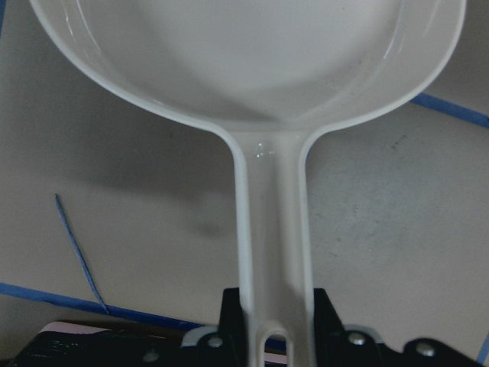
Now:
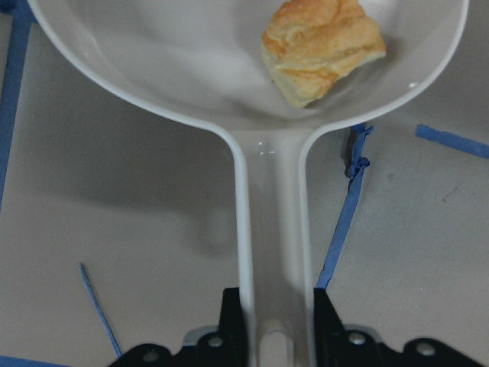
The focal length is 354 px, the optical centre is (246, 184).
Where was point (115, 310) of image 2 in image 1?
[87, 240]
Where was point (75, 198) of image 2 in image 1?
[51, 132]
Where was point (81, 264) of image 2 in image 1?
[56, 194]
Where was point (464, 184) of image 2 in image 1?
[412, 133]
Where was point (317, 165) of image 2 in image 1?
hidden
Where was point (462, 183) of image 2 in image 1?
[410, 131]
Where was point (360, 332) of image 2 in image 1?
on the gripper
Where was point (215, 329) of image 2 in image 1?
on the gripper
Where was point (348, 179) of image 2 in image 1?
hidden
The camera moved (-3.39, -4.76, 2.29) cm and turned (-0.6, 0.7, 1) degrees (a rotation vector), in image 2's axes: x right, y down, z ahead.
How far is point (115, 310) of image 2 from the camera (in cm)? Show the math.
Same point in image 1: (87, 240)
Lens distortion: small
Corrected for the turn = (87, 240) rotated by (0.6, -0.7, -1) degrees = (83, 239)
Shift in y = 239 - 310 = -71 px
Pixels from centre = 239 - 184 = 55 px
Depth = (focal length · move down - pixels from centre · move ahead) / shift = (354 · (-4.76) - 55 · 2.29) / (-71) = (-1685.04 - 125.95) / (-71) = -1810.99 / (-71) = 25.5 cm
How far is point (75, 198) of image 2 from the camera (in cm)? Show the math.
Same point in image 1: (51, 132)
Lens distortion: small
Corrected for the turn = (51, 132) rotated by (0.6, -0.7, -1) degrees = (44, 131)
Shift in y = 131 - 198 = -67 px
Pixels from centre = 131 - 184 = -53 px
Depth = (focal length · move down - pixels from centre · move ahead) / shift = (354 · (-4.76) - (-53) · 2.29) / (-67) = (-1685.04 - (-121.37)) / (-67) = -1563.67 / (-67) = 23.3 cm
